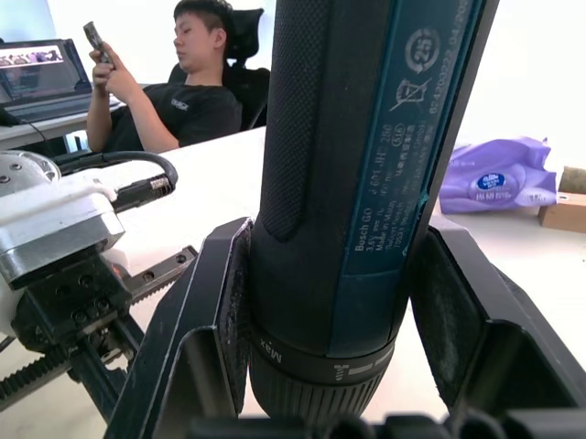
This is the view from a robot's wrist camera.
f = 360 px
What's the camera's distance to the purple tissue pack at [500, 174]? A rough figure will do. Around 31 centimeters.
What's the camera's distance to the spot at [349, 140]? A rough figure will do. Around 6 centimeters.
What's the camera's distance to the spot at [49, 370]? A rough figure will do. Around 14 centimeters.
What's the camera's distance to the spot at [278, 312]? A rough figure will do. Around 8 centimeters.
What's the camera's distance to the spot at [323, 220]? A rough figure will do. Around 6 centimeters.
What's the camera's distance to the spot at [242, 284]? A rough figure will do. Around 8 centimeters.
